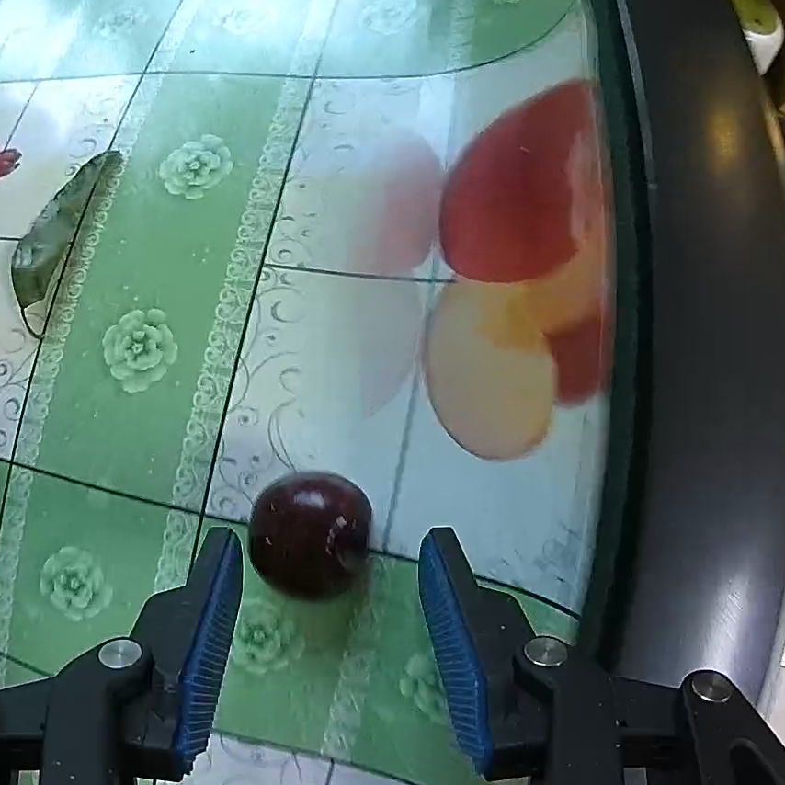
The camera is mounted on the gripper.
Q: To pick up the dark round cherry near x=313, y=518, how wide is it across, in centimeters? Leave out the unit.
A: 2.5
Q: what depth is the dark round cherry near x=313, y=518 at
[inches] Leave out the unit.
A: 4.5
